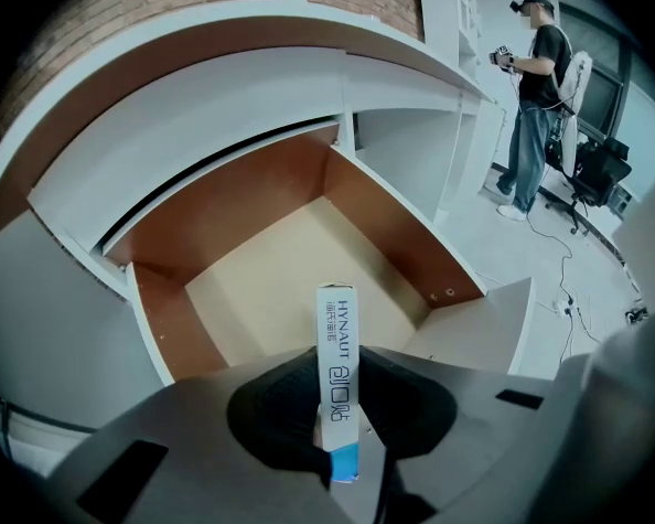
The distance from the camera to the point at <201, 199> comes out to 13.3 centimeters.
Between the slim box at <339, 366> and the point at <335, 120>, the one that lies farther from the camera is the point at <335, 120>.
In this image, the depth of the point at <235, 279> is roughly 20.8 centimeters.
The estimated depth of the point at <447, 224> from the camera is 97.1 centimeters.
